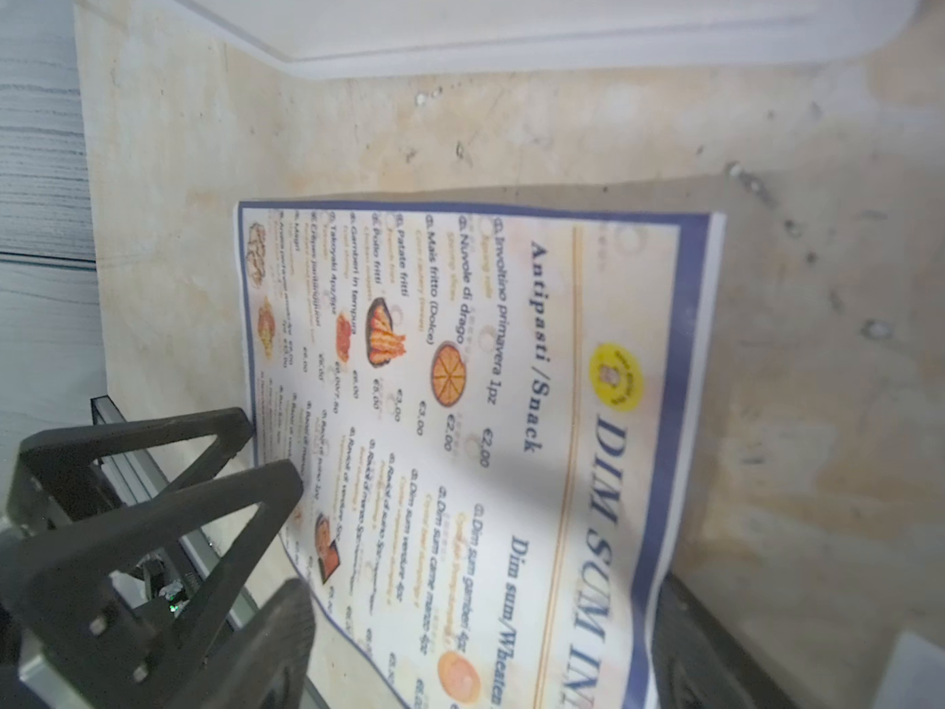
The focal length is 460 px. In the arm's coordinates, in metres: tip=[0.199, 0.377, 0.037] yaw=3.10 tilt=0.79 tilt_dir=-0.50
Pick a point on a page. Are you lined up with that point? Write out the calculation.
Page: at (478, 347)
Going straight down, the gripper lands at: (545, 540)
Offset right in the image ≈ -0.021 m
Offset up in the image ≈ 0.041 m
Image right, in the arm's axes = (cos(yaw), sin(yaw)) = (cos(3.10), sin(3.10)) = (-0.999, 0.042)
Image up, in the arm's axes = (-sin(yaw), cos(yaw)) = (-0.042, -0.999)
Move = offset right × image right + offset up × image up = -0.021 × (-0.999, 0.042) + 0.041 × (-0.042, -0.999) = (0.019, -0.042) m
New position = tip + move = (0.199, 0.377) + (0.019, -0.042) = (0.218, 0.335) m
Length of the move = √(0.019² + (-0.042)²) = 0.046 m
Lined up (within 0.02 m)? 0.046 ≥ 0.02, so no
